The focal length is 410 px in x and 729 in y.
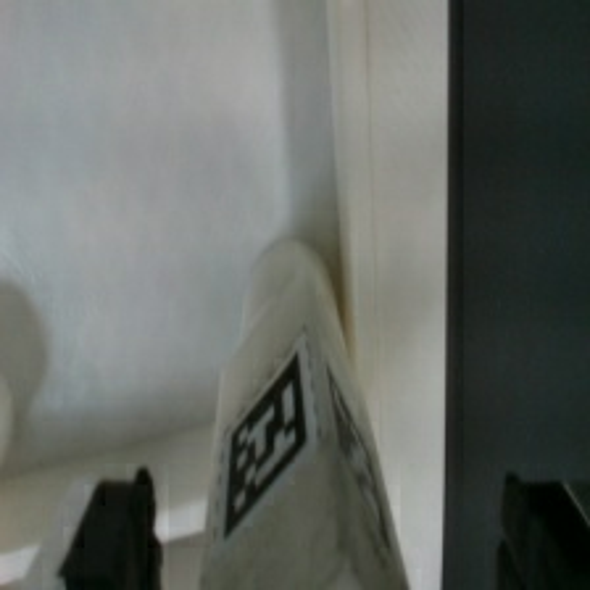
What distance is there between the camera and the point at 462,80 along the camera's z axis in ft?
0.451

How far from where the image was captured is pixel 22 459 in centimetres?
15.1

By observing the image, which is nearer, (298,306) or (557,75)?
(298,306)

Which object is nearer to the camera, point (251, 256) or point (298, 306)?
point (298, 306)

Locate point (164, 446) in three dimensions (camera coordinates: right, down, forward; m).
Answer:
(-0.049, 0.032, 0.151)

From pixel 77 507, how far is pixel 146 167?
0.073 meters

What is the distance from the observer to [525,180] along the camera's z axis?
0.483 feet

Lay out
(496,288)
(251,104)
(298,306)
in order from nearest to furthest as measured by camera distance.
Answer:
(298,306) → (251,104) → (496,288)

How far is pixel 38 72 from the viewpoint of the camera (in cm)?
12.4

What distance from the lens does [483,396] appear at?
0.543 ft

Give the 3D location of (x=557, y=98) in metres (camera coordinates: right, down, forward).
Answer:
(0.087, -0.037, 0.142)

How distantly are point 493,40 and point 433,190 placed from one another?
44mm

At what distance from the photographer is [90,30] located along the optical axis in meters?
0.123

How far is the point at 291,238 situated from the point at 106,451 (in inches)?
3.20

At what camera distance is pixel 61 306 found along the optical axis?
0.140 metres

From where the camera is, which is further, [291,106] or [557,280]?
[557,280]

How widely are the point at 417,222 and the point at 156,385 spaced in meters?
0.095

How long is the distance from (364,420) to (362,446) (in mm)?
14

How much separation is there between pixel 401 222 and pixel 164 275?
0.257 feet

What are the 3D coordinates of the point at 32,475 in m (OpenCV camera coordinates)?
(-0.098, 0.038, 0.153)

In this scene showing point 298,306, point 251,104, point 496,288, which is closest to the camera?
point 298,306

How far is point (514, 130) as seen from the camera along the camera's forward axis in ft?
0.468

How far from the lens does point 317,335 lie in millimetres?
94
